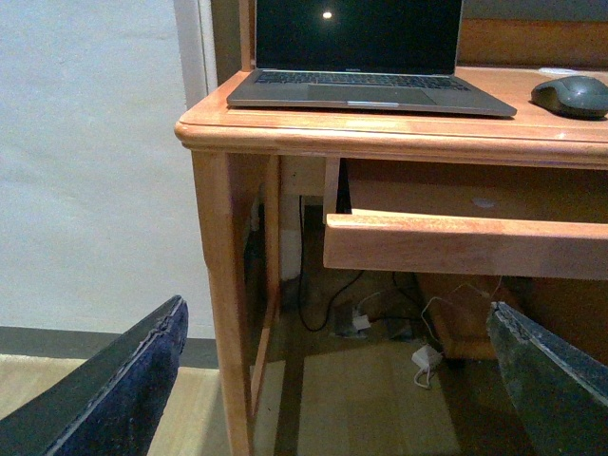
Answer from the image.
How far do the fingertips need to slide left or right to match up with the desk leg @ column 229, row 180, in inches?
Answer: 3 in left to line up with the desk leg @ column 229, row 180.
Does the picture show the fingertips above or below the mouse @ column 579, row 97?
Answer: In the picture, the fingertips are below the mouse @ column 579, row 97.
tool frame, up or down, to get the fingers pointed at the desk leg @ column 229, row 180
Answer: In the end effector's frame, the vertical direction toward the desk leg @ column 229, row 180 is down.
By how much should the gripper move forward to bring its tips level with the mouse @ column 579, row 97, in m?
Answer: Still 0.33 m.
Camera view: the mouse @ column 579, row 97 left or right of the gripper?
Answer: Pretty sure it's right.
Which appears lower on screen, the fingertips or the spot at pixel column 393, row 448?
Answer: The spot at pixel column 393, row 448 is lower in the image.
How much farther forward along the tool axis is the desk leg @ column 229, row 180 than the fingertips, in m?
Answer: Roughly 0.28 m ahead of the tips.
